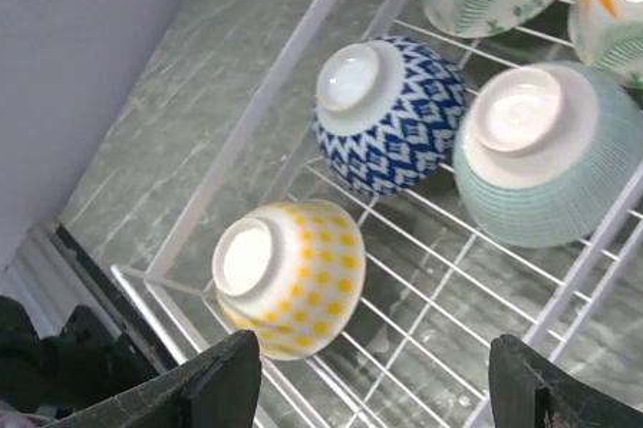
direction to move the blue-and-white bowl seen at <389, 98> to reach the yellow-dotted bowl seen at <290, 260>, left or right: left
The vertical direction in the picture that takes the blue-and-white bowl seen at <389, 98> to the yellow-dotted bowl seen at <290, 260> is down.
